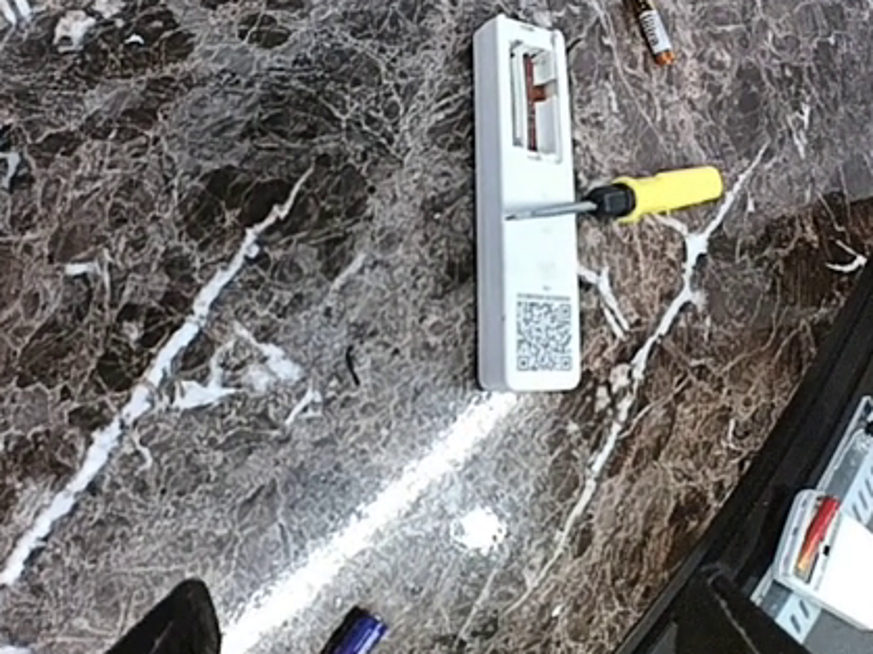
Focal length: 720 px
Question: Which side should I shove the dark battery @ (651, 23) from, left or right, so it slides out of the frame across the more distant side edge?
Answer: right

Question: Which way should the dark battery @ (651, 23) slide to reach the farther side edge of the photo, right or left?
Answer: left

